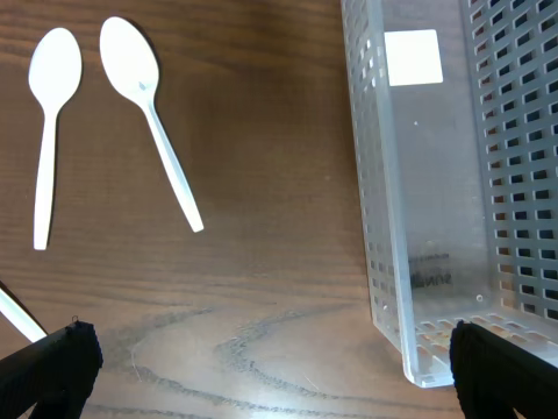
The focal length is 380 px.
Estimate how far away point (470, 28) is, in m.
0.311
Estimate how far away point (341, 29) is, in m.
0.309
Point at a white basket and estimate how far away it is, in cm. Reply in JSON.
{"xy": [488, 254], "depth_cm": 30.9}
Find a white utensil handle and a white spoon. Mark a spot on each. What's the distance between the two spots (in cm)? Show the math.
White utensil handle: pixel (172, 169), depth ~ 29.1 cm
White spoon: pixel (56, 57), depth ~ 28.6 cm
Gap across the image ~ 12.3 cm
Depth gap = 29.1 - 28.6 = 0.5 cm
Straight-line distance = sqrt(gap across the image**2 + depth gap**2) = sqrt(12.3**2 + 0.5**2) = 12.3 cm
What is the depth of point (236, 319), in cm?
29.1
